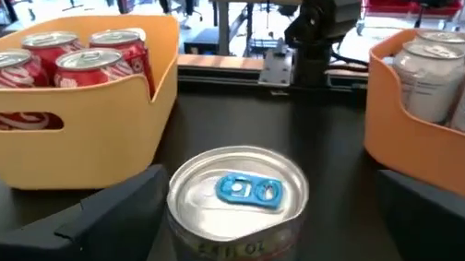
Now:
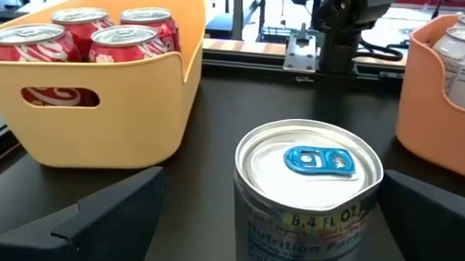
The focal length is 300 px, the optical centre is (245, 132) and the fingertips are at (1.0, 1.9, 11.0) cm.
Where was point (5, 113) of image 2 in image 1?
out of view
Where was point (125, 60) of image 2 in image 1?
[87, 84]
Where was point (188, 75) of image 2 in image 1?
[157, 94]
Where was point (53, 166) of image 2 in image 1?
[24, 189]
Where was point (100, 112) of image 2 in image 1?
[65, 135]
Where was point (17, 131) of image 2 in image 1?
out of view
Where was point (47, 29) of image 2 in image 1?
[14, 55]
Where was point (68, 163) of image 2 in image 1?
[39, 185]
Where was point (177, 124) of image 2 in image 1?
[147, 142]
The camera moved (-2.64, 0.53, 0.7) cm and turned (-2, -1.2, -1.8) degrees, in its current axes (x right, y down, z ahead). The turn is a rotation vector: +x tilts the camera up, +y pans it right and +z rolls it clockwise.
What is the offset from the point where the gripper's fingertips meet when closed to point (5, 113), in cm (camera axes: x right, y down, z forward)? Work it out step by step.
Same point in image 1: out of view, so can't triangulate
Depth ≈ 24.9 cm
Right of the camera ≈ -20.3 cm
Down from the camera ≈ -1.5 cm
Offset = (right, down, depth) - fingertips = (-20.3, -1.5, 24.9) - (1.0, 1.9, 11.0) = (-21.3, -3.4, 13.9) cm
Would the fingertips close on that exact spot? no
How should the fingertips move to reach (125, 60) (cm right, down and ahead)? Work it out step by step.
Same point in image 1: (87, 84)
Lens distortion: small
Corrected for the turn = (87, 84) rotated by (2, 1.2, 1.8) degrees = (96, 69)
Shift in x = 96 - 125 = -29 px
Pixels from centre = 96 - 245 = -149 px
Depth = (focal length * move right - pixels from centre * move ahead) / shift = (300 * (-2.64) - (-149) * 0.7) / (-29) = (-792 - (-104.3)) / (-29) = -687.7 / (-29) = 23.7 cm
Right of the camera = (x - centre x) * depth / focal length = (125 - 245) * 23.7 / 300 = -9.5 cm
Down from the camera = (y - centre y) * depth / focal length = (60 - 132) * 23.7 / 300 = -5.7 cm
Offset = (right, down, depth) - fingertips = (-9.5, -5.7, 23.7) - (1.0, 1.9, 11.0) = (-10.5, -7.6, 12.7) cm
Would the fingertips close on that exact spot? no
